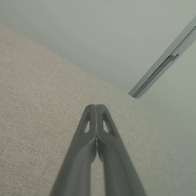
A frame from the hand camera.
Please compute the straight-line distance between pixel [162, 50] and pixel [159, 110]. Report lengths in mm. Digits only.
323
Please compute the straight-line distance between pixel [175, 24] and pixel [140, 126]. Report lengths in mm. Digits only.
477
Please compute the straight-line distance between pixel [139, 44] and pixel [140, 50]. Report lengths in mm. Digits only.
25
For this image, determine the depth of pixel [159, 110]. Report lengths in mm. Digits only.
897
